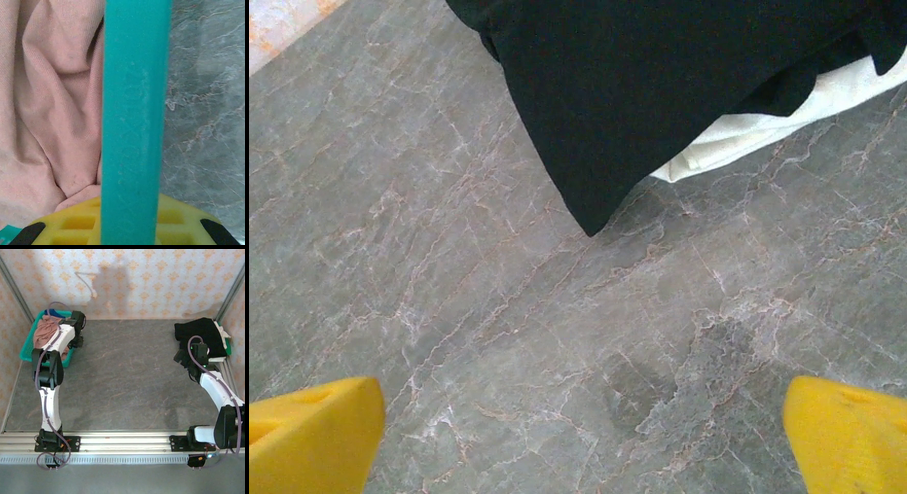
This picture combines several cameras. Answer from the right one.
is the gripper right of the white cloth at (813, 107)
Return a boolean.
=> False
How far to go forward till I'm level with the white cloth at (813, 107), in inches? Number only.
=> 4.8
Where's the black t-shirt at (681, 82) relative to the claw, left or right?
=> right
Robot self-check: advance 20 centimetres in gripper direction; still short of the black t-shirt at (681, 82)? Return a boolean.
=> False
